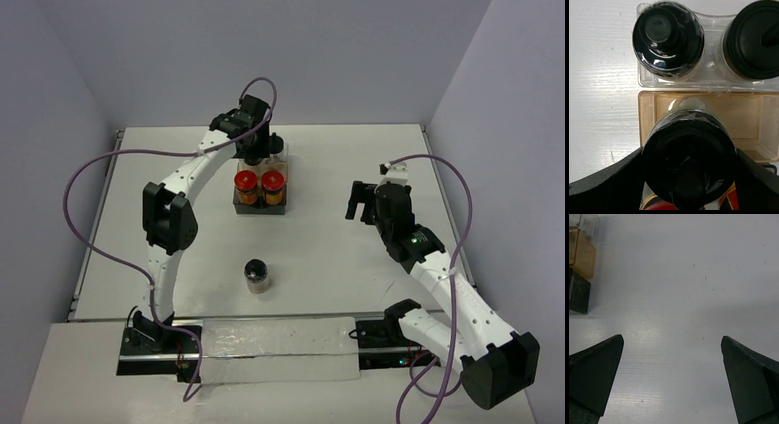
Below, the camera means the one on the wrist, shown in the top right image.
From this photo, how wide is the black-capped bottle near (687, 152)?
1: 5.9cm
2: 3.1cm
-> 1
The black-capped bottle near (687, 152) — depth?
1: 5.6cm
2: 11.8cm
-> 2
